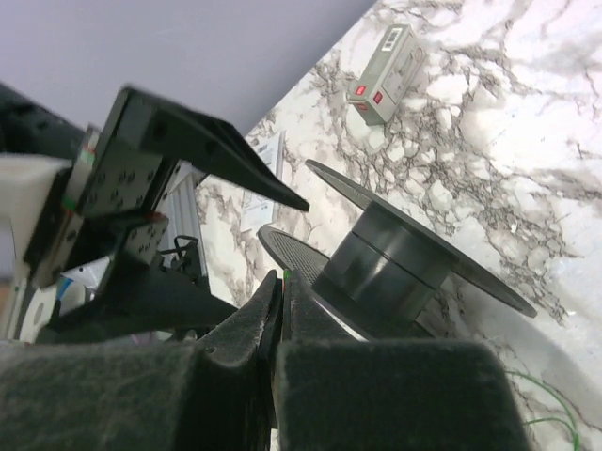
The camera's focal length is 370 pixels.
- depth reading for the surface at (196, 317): 0.228 m.
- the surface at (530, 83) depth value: 0.381 m.
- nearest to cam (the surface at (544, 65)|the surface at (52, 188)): The surface at (52, 188).
